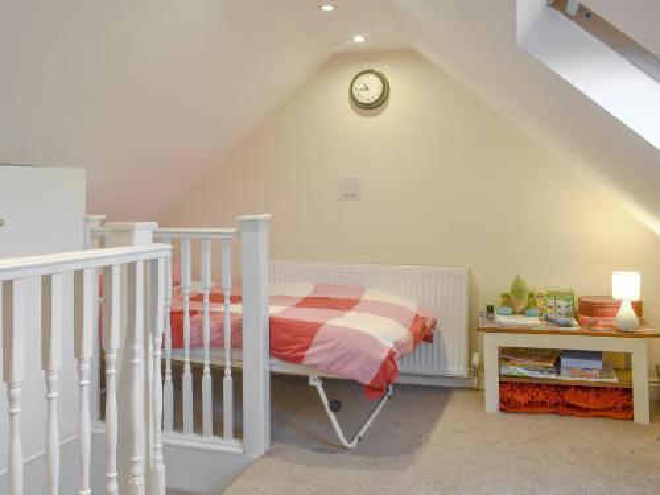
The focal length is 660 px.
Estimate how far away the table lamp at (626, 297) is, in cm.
329.5
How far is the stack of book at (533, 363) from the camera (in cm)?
340.2
